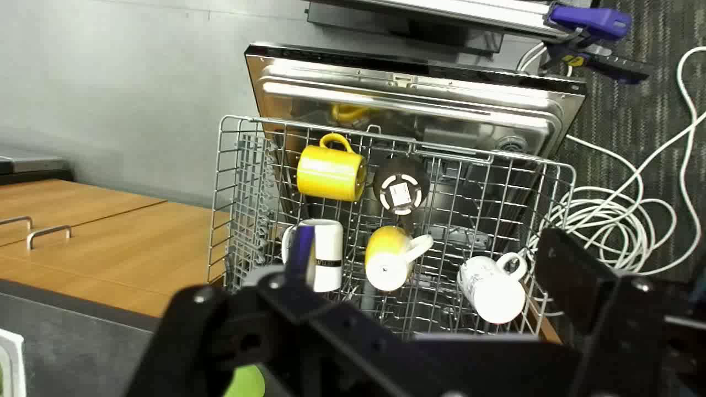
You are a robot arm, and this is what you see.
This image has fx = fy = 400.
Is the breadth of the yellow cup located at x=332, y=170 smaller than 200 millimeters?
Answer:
Yep
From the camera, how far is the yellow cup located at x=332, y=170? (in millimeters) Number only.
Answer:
674
